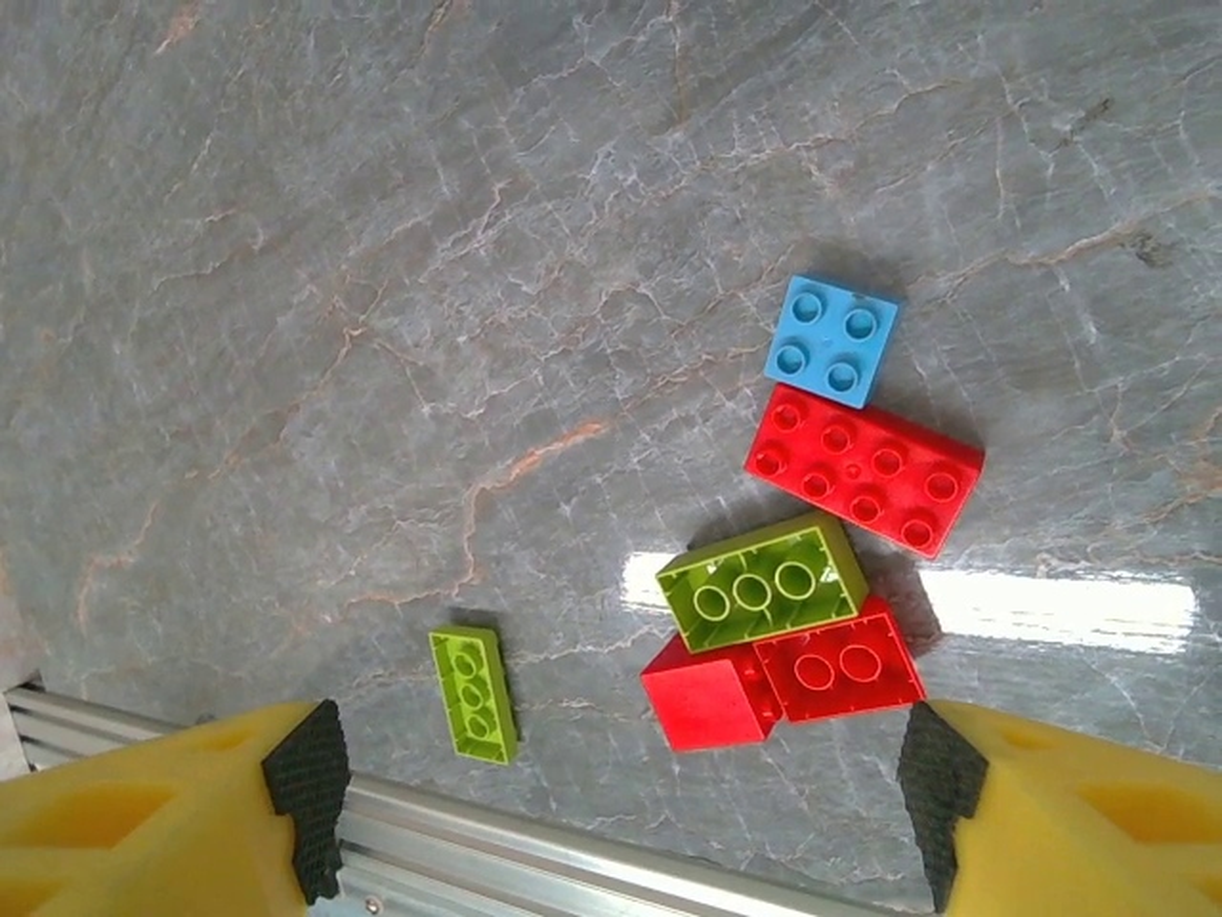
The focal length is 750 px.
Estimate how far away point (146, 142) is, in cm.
37.3
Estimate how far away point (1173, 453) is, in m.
0.20
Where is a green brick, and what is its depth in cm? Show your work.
Location: (783, 577)
Endpoints: (675, 615), (855, 557)
Size in the image = √((855 − 675)² + (615 − 557)²) = 189 px
Real size ≈ 6.7 cm
Distance = focal length × real size ÷ size in the image = 750 × 6.7 ÷ 189 = 26.6 cm
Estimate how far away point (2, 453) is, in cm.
53.8
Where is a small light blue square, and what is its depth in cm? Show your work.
Location: (833, 333)
Endpoints: (778, 326), (881, 357)
Size in the image = √((881 − 778)² + (357 − 326)²) = 108 px
Real size ≈ 3.1 cm
Distance = focal length × real size ÷ size in the image = 750 × 3.1 ÷ 108 = 21.5 cm
